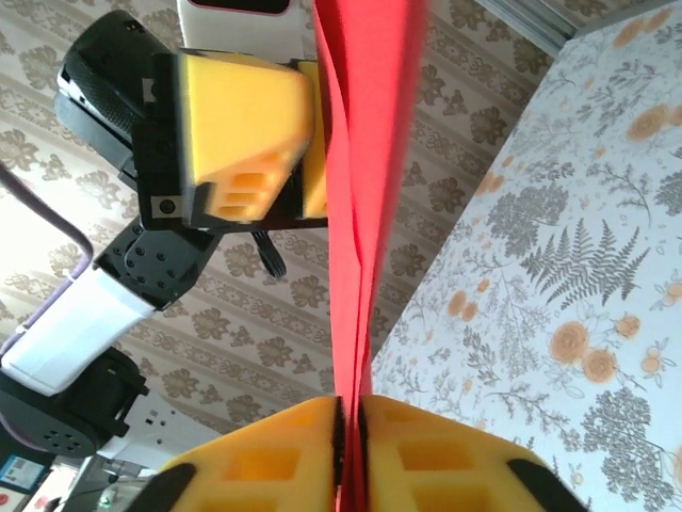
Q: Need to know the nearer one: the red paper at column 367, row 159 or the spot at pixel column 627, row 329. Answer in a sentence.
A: The red paper at column 367, row 159 and the spot at pixel column 627, row 329 differ in depth, and the closer of them is the red paper at column 367, row 159.
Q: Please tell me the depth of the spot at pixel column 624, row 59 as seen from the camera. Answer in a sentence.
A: The photo places the spot at pixel column 624, row 59 at a depth of 500 mm.
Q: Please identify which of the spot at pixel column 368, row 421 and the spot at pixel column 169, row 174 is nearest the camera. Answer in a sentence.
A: In the comparison between the spot at pixel column 368, row 421 and the spot at pixel column 169, row 174, the closer to the camera is the spot at pixel column 368, row 421.
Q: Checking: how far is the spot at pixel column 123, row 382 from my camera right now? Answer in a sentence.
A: The scene depth at the spot at pixel column 123, row 382 is 427 mm.
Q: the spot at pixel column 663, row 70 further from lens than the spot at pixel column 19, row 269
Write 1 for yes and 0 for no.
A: 0
